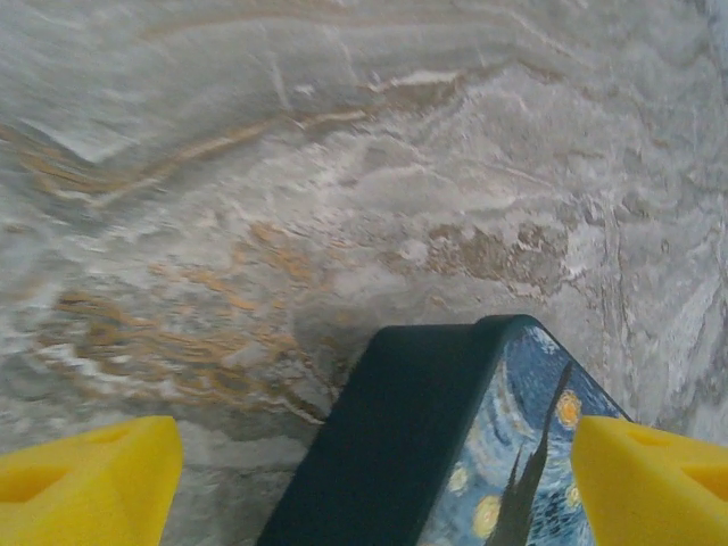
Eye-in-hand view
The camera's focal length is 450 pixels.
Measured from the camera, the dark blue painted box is 129 millimetres away.
